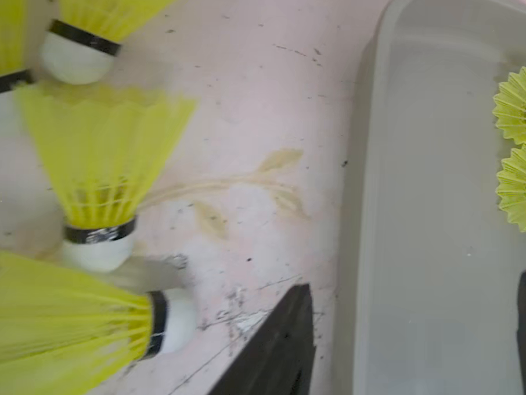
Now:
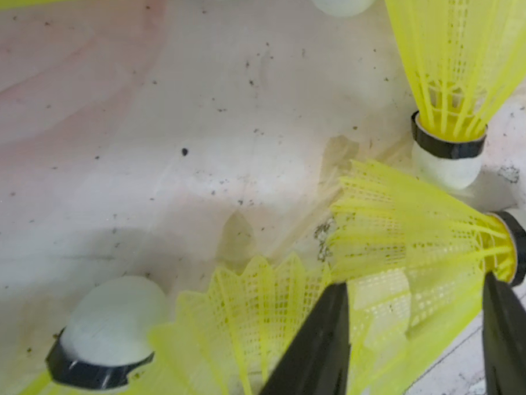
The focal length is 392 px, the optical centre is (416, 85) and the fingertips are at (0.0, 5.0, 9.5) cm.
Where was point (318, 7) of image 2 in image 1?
out of view
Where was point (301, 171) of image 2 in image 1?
out of view
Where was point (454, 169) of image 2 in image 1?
[91, 252]
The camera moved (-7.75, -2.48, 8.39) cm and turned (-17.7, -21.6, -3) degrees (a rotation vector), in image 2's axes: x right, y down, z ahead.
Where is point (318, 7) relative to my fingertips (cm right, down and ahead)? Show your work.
Same point in image 1: out of view, so can't triangulate
Depth ~ 12.4 cm
Right of the camera ~ -3.1 cm
Down from the camera ~ -2.3 cm
From the fingertips = (right, down, depth) - fingertips = (-3.1, -2.3, 12.4) - (0.0, 5.0, 9.5) = (-3.1, -7.3, 2.9) cm
Between the fingers? no
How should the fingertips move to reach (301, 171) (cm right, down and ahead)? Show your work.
Same point in image 1: out of view, so can't triangulate
Depth ~ 14.1 cm
Right of the camera ~ -4.1 cm
Down from the camera ~ 2.9 cm
From the fingertips = (right, down, depth) - fingertips = (-4.1, 2.9, 14.1) - (0.0, 5.0, 9.5) = (-4.1, -2.1, 4.6) cm
Between the fingers? no
